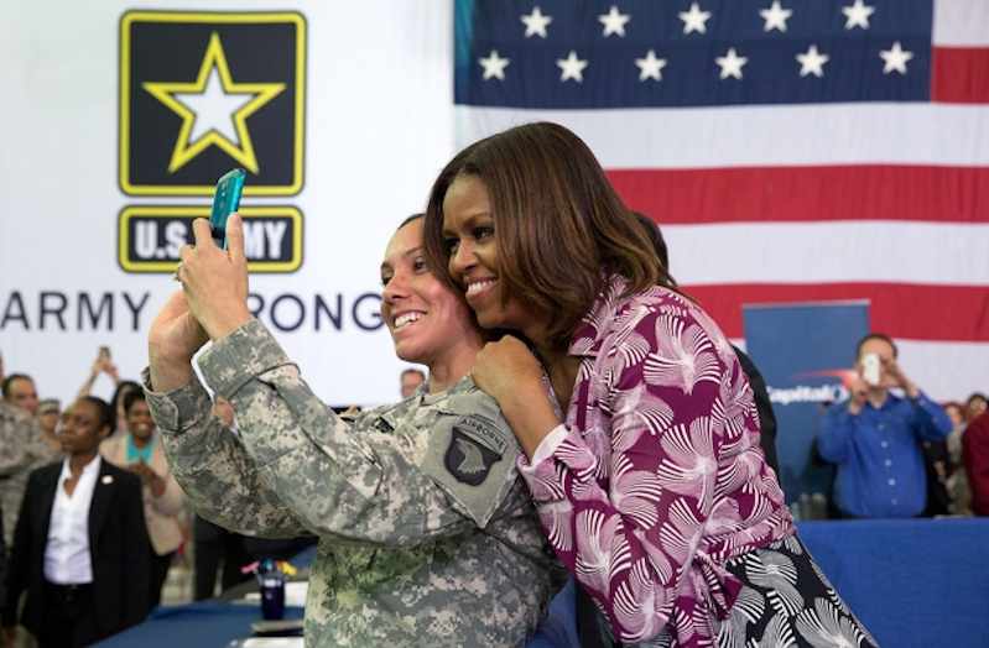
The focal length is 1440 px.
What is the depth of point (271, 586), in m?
3.457
